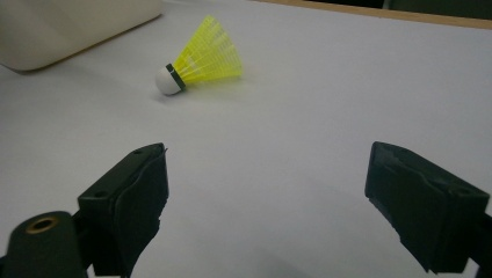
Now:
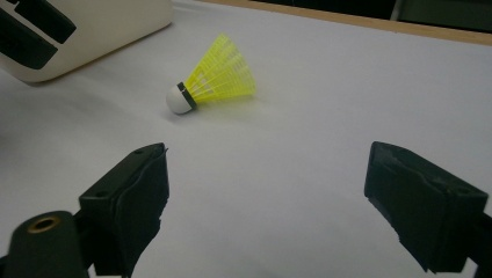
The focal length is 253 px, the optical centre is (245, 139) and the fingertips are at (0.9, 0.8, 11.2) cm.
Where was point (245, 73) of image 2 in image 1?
[231, 52]
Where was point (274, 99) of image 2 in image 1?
[261, 79]
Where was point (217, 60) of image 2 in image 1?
[204, 40]
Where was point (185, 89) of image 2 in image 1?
[173, 70]
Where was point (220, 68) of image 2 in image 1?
[207, 48]
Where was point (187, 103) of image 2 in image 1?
[176, 84]
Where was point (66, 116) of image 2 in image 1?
[59, 101]
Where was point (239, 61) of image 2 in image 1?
[225, 41]
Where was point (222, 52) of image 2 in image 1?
[208, 32]
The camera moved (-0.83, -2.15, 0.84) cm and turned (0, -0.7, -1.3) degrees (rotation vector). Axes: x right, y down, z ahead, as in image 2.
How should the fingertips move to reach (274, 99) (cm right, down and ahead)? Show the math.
In image 1: (261, 79)
Lens distortion: small
Corrected for the turn = (261, 79) rotated by (0, 0.7, 1.3) degrees = (265, 79)
Shift in y = 79 - 99 = -20 px
Pixels from centre = 79 - 139 = -60 px
Depth = (focal length · move down - pixels from centre · move ahead) / shift = (253 · (-2.15) - (-60) · 0.84) / (-20) = (-543.95 - (-50.4)) / (-20) = -493.55 / (-20) = 24.7 cm
Right of the camera = (x - centre x) · depth / focal length = (274 - 245) · 24.7 / 253 = 2.8 cm
Down from the camera = (y - centre y) · depth / focal length = (99 - 139) · 24.7 / 253 = -3.9 cm
From the fingertips = (right, down, depth) - fingertips = (2.8, -3.9, 24.7) - (0.9, 0.8, 11.2) = (1.9, -4.7, 13.5) cm
Between the fingers? no
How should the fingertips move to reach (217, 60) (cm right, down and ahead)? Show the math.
In image 1: (204, 40)
Lens distortion: small
Corrected for the turn = (204, 40) rotated by (0, 0.7, 1.3) degrees = (209, 39)
Shift in y = 39 - 60 = -21 px
Pixels from centre = 39 - 139 = -100 px
Depth = (focal length · move down - pixels from centre · move ahead) / shift = (253 · (-2.15) - (-100) · 0.84) / (-21) = (-543.95 - (-84)) / (-21) = -459.95 / (-21) = 21.9 cm
Right of the camera = (x - centre x) · depth / focal length = (217 - 245) · 21.9 / 253 = -2.4 cm
Down from the camera = (y - centre y) · depth / focal length = (60 - 139) · 21.9 / 253 = -6.8 cm
From the fingertips = (right, down, depth) - fingertips = (-2.4, -6.8, 21.9) - (0.9, 0.8, 11.2) = (-3.3, -7.6, 10.7) cm
Between the fingers? no
